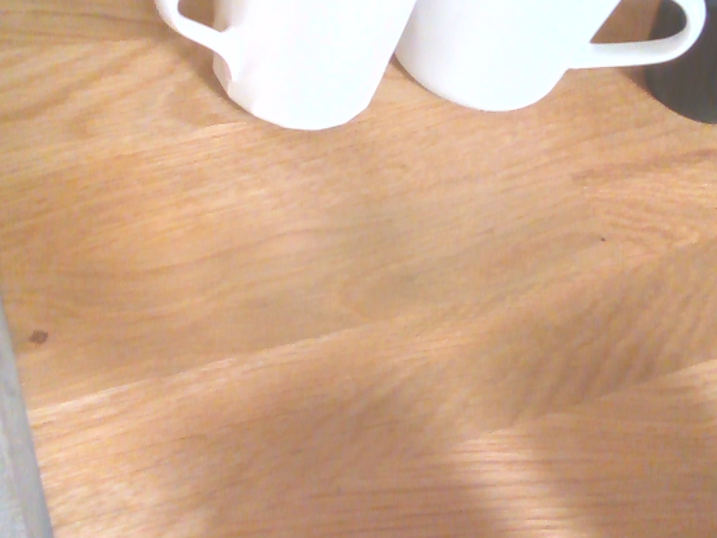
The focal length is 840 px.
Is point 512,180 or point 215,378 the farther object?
point 512,180

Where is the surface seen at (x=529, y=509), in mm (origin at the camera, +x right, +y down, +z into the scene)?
(52, 73, 260)

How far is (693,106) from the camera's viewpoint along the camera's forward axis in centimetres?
39.0

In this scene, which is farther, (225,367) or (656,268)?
(656,268)

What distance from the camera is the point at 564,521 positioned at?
0.856 ft

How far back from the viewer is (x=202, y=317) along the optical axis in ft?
0.881

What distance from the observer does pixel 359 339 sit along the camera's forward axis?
27.9 centimetres

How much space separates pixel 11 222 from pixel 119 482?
9.3 centimetres

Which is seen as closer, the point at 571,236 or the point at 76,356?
the point at 76,356

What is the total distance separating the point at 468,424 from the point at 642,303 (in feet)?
0.315

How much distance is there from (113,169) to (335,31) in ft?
0.293

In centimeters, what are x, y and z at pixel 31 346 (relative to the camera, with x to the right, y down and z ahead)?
(-9.4, 2.2, 24.9)

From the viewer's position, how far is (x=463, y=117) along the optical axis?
0.355 meters

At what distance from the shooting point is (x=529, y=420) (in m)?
0.279

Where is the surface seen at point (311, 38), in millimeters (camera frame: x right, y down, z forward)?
(-16, -78, 284)

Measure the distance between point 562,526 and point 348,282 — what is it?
0.103m

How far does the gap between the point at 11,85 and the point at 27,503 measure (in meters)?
0.152

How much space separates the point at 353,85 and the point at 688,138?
0.563ft

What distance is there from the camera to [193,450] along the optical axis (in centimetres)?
24.4

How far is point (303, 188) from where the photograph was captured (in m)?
0.310

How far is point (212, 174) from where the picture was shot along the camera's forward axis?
0.302 m
